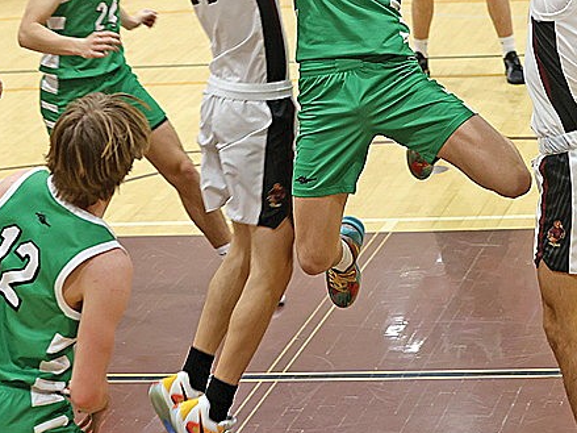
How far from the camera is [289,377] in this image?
12308 mm

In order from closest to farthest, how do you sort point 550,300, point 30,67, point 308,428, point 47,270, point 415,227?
point 47,270, point 550,300, point 308,428, point 415,227, point 30,67

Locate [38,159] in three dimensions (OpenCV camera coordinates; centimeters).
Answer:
(-137, -31, 1783)

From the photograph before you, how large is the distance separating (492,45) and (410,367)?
9.16 metres

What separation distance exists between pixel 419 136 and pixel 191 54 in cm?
1089

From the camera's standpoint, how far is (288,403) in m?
11.9

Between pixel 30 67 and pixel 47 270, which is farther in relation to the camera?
pixel 30 67

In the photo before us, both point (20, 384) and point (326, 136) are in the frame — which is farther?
point (326, 136)

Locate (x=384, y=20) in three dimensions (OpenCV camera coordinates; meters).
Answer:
(0.32, -0.66, 10.91)

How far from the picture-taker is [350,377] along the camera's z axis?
12219mm

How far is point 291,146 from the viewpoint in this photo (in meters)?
11.1

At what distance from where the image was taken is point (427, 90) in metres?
10.8

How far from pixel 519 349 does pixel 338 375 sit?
28.9 inches

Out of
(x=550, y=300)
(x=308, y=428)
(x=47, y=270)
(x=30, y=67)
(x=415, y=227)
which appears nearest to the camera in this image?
(x=47, y=270)

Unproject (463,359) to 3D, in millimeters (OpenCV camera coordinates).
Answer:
(665, 545, 12338)

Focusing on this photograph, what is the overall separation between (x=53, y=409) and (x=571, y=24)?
222 centimetres

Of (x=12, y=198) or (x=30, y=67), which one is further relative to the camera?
(x=30, y=67)

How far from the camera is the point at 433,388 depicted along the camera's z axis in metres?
11.9

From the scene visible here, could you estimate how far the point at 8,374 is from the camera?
26.2 feet

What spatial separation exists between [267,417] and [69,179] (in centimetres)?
393

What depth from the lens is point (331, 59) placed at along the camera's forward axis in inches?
424

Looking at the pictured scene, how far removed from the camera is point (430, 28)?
2131 cm

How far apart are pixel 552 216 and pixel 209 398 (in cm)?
154
